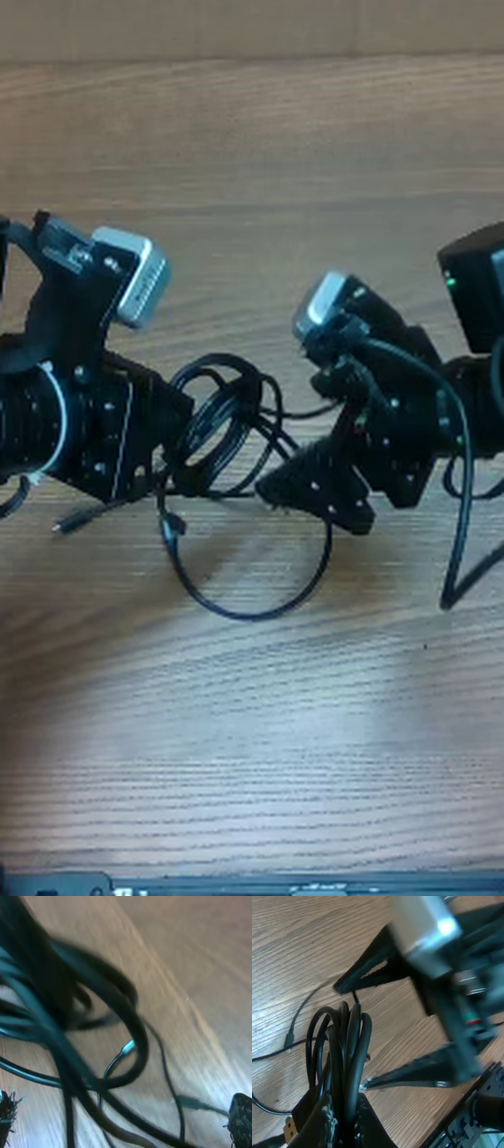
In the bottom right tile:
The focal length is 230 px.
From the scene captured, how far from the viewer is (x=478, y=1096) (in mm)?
514

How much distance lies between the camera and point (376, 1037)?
446 millimetres

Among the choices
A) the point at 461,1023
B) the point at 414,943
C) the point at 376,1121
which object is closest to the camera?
the point at 376,1121

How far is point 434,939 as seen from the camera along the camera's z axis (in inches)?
4.30

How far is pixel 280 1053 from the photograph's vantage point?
34.3 cm

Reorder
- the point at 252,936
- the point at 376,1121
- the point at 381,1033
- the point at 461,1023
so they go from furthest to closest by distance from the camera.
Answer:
the point at 381,1033 → the point at 252,936 → the point at 461,1023 → the point at 376,1121

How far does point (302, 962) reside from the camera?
0.40 m

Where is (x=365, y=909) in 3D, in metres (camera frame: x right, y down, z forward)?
(-0.028, -0.247, 0.500)

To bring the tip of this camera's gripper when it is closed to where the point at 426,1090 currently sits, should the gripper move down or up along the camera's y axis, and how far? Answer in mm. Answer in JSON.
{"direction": "down", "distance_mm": 108}

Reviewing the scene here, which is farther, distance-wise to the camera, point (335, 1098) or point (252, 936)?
point (252, 936)

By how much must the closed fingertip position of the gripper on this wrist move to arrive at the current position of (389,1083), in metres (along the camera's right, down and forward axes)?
(0.022, 0.013, 0.079)

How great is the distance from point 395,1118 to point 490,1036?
0.33 m

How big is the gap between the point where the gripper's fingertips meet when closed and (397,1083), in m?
0.09

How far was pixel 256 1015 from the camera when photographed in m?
0.34

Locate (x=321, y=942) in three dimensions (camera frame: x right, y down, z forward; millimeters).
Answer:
(-109, -151, 423)

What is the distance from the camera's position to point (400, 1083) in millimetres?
180

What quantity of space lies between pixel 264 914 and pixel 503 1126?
558mm

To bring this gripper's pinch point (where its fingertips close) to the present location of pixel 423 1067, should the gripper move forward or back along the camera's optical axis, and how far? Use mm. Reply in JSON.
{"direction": "forward", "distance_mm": 64}

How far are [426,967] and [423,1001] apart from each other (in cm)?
9.7

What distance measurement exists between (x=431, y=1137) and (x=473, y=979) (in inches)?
15.51

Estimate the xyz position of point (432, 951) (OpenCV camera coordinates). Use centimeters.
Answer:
(2.6, -3.4, 11.3)

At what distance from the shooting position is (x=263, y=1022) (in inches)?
13.31

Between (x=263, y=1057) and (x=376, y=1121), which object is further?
(x=263, y=1057)

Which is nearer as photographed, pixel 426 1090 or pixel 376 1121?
pixel 376 1121

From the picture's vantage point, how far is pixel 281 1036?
1.144 ft

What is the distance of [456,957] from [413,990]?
0.41 meters

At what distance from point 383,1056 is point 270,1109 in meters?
0.22
